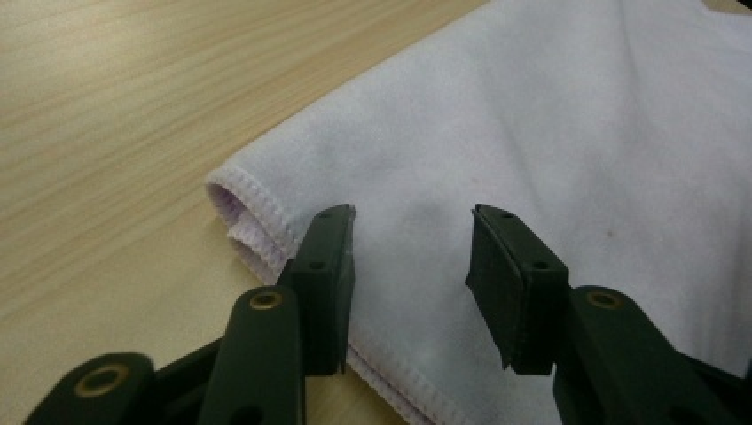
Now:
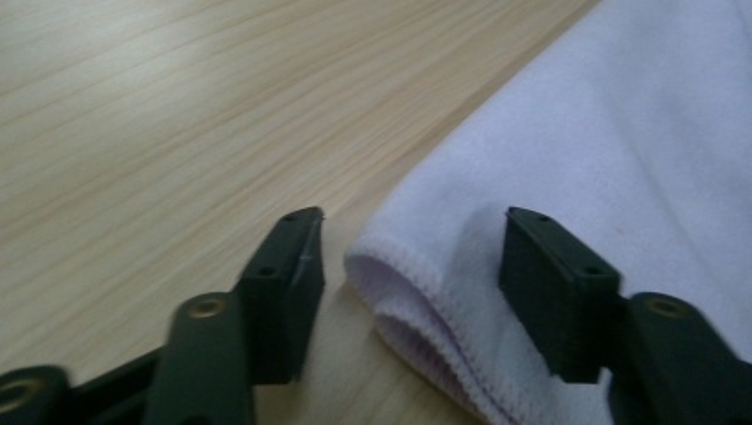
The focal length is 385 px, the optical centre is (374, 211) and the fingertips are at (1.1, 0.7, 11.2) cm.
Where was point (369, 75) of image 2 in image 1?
[279, 46]
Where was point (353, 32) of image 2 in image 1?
[268, 6]
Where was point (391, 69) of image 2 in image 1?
[301, 42]
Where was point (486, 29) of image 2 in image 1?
[399, 12]
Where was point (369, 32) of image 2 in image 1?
[284, 8]
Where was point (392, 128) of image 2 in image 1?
[295, 95]
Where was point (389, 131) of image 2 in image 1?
[291, 98]
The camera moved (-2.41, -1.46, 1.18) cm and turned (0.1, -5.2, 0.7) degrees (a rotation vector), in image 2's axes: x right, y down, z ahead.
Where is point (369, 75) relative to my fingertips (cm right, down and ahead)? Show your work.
Same point in image 1: (279, 46)
Lens distortion: small
Corrected for the turn = (279, 46) rotated by (-0.1, 5.2, -0.7) degrees = (313, 51)
Shift in x = 313 - 369 = -56 px
Pixels from centre = 313 - 374 = -61 px
Depth = (focal length * move right - pixels from centre * move ahead) / shift = (385 * (-2.41) - (-61) * 1.18) / (-56) = (-927.85 - (-71.98)) / (-56) = -855.87 / (-56) = 15.3 cm
Right of the camera = (x - centre x) * depth / focal length = (369 - 374) * 15.3 / 385 = -0.2 cm
Down from the camera = (y - centre y) * depth / focal length = (75 - 211) * 15.3 / 385 = -5.4 cm
Offset = (right, down, depth) - fingertips = (-0.2, -5.4, 15.3) - (1.1, 0.7, 11.2) = (-1.3, -6.1, 4.1) cm
Between the fingers? no
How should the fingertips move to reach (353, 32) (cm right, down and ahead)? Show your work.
Same point in image 1: (268, 6)
Lens distortion: small
Corrected for the turn = (268, 6) rotated by (-0.1, 5.2, -0.7) degrees = (302, 12)
Shift in x = 302 - 353 = -51 px
Pixels from centre = 302 - 374 = -72 px
Depth = (focal length * move right - pixels from centre * move ahead) / shift = (385 * (-2.41) - (-72) * 1.18) / (-51) = (-927.85 - (-84.96)) / (-51) = -842.89 / (-51) = 16.5 cm
Right of the camera = (x - centre x) * depth / focal length = (353 - 374) * 16.5 / 385 = -0.9 cm
Down from the camera = (y - centre y) * depth / focal length = (32 - 211) * 16.5 / 385 = -7.7 cm
Offset = (right, down, depth) - fingertips = (-0.9, -7.7, 16.5) - (1.1, 0.7, 11.2) = (-2.0, -8.4, 5.3) cm
Between the fingers? no
